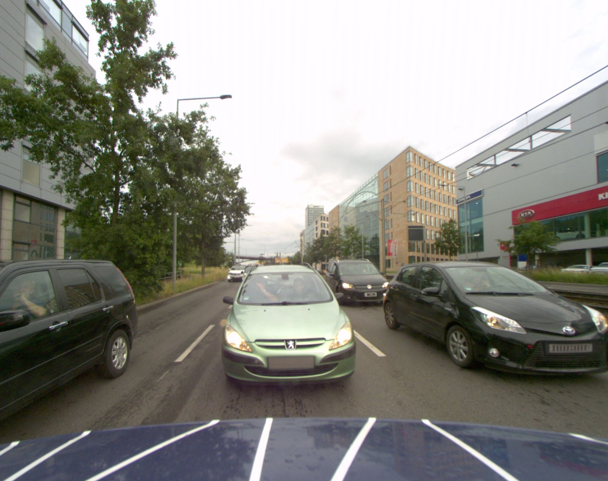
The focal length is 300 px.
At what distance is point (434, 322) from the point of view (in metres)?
5.02

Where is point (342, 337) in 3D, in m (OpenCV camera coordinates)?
(0.45, 1.20, 3.74)

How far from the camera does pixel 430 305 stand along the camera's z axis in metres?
4.98

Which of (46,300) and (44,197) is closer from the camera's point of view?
(46,300)

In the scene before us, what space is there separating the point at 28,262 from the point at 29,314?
957 inches

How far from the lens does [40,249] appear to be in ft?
69.6

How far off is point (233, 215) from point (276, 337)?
23.9m

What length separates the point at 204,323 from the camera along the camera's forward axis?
27.5ft

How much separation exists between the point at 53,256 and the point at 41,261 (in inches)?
46.6

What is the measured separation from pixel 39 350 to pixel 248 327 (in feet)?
7.13

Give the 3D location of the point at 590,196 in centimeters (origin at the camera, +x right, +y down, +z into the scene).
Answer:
(2999, -446, 3657)

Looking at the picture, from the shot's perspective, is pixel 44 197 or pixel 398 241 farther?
pixel 398 241

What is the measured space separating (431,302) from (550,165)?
4693 centimetres

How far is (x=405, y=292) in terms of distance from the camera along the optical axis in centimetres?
636

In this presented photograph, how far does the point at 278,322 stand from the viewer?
12.7 feet

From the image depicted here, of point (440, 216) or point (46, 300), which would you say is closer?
point (46, 300)

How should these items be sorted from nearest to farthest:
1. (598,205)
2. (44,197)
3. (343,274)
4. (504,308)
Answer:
(504,308) < (343,274) < (44,197) < (598,205)

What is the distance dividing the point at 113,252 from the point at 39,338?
10.5 metres

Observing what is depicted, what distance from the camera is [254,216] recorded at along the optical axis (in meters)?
27.3

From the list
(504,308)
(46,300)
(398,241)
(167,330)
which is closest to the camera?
(46,300)

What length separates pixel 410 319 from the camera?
597 centimetres

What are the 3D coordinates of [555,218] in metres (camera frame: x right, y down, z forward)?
(29.73, -2.42, 40.61)

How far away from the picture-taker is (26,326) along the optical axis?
260 centimetres
